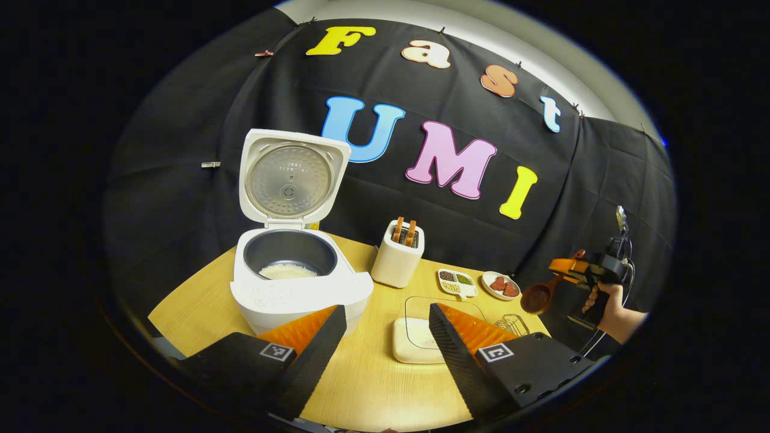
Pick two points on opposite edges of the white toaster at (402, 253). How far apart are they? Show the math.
True size ≈ 11.9 cm
Edge pixels: (379, 245), (419, 260)
Size in pixels = √((419 - 379)² + (260 - 245)²) = 43 px
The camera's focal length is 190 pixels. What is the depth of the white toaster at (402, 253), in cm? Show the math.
Distance = focal length · true size / size in pixels = 190 · 11.9 / 43 = 52.6 cm
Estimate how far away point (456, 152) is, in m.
0.702
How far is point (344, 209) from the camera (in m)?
0.769
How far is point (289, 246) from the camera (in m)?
0.426
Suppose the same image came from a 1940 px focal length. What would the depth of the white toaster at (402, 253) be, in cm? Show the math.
Distance = focal length · true size / size in pixels = 1940 · 11.9 / 43 = 536.9 cm
